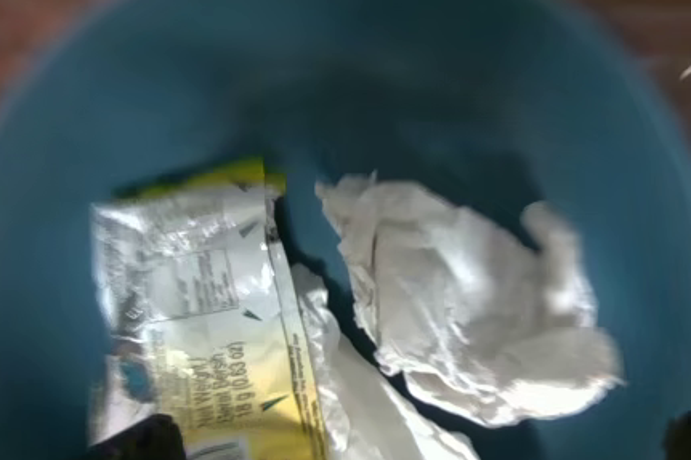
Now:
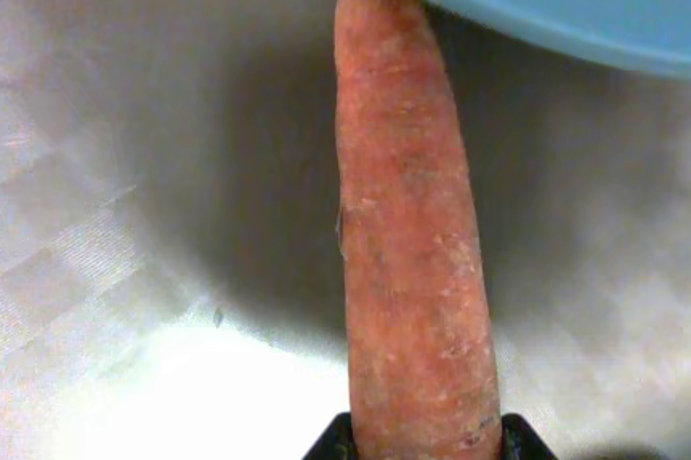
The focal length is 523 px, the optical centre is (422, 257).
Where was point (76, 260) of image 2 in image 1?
out of view
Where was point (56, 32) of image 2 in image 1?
out of view
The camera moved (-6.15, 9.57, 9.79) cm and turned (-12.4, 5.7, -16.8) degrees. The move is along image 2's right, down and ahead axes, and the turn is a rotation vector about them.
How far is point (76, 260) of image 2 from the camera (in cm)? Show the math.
Same point in image 1: out of view, so can't triangulate
Depth ≈ 9.7 cm
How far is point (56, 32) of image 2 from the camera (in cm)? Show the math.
Same point in image 1: out of view, so can't triangulate
Depth ≈ 8.6 cm
